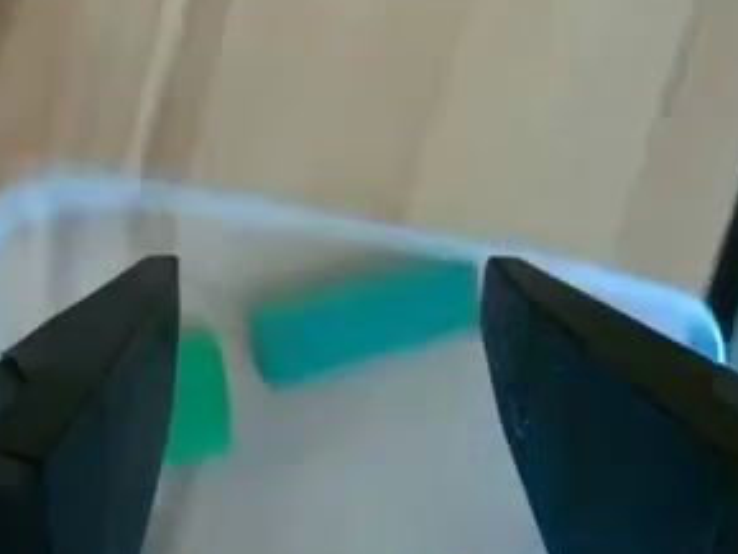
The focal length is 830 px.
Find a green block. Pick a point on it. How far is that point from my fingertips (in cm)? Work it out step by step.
Where the fingertips would meet: at (346, 300), depth ≈ 11.0 cm
Green block: at (361, 317), depth ≈ 25.7 cm
Ahead = object depth - fingertip depth = 25.7 - 11.0 = 14.7 cm
Right of the fingertips ≈ 1.8 cm
Down from the fingertips ≈ 3.1 cm
Straight-line distance = sqrt(ahead^2 + right^2 + down^2) = sqrt(14.7^2 + 1.8^2 + 3.1^2) = 15.1 cm
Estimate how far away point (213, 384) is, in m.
0.239
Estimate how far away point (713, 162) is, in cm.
31.5
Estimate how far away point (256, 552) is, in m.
0.272
